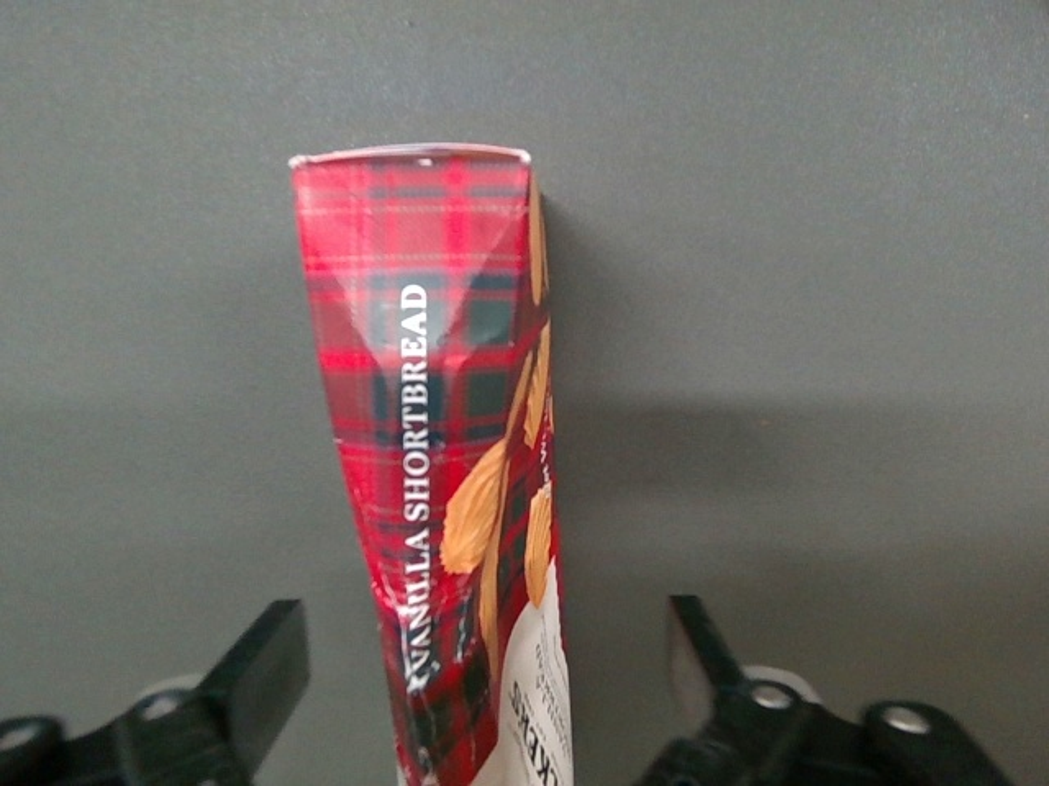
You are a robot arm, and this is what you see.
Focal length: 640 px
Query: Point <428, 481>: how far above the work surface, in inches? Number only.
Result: 4.5
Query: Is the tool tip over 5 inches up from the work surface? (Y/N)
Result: N
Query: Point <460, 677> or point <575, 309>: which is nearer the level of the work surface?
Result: point <575, 309>
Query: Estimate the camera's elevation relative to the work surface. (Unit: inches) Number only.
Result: 8.3
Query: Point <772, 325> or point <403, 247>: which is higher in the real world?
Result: point <403, 247>
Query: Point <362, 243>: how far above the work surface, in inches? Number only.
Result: 4.4
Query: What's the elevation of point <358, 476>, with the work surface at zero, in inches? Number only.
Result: 4.4
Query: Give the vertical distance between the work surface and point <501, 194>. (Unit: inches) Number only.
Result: 4.1
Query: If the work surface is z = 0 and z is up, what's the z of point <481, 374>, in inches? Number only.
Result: 4.3
